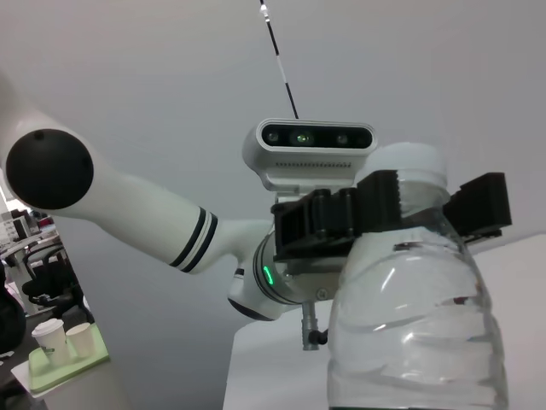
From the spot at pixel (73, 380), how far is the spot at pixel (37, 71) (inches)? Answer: 39
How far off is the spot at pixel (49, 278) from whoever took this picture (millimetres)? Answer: 4085
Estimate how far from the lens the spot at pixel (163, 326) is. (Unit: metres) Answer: 0.84
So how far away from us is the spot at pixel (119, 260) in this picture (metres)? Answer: 0.81
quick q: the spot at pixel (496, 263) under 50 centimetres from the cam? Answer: nope
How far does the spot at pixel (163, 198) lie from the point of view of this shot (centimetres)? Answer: 47
